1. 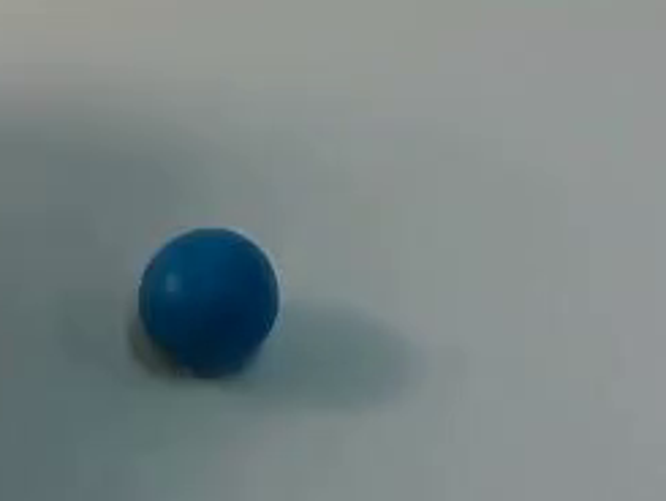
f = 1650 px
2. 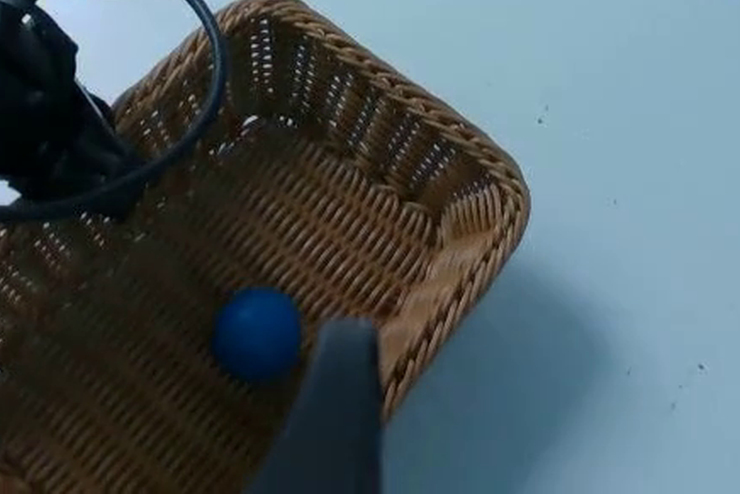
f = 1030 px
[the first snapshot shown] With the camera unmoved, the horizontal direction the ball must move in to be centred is right.
